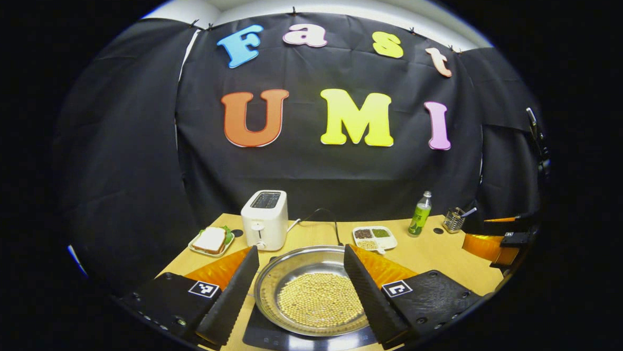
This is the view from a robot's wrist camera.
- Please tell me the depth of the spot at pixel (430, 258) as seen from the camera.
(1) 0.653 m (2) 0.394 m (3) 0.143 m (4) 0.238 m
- (2)
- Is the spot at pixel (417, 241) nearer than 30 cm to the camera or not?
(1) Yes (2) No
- (2)
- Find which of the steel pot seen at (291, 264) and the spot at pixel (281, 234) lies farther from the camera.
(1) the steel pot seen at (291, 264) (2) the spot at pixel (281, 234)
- (2)
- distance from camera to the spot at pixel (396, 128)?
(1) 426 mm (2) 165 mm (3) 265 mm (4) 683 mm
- (4)
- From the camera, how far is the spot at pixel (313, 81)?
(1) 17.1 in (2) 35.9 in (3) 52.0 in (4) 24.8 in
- (4)
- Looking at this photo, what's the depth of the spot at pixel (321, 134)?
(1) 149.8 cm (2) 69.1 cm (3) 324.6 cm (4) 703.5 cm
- (2)
